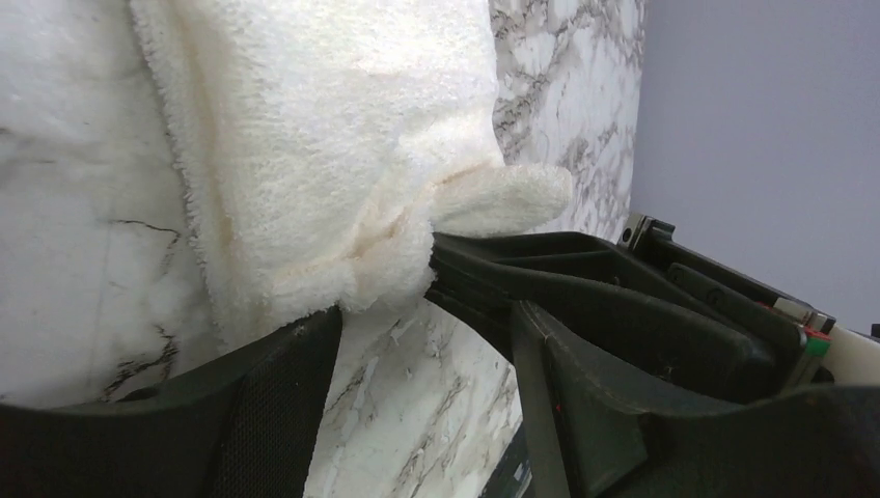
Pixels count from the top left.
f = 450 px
From the end effector fingertips to the fluffy towel at 328,93 it is 0.07 m.
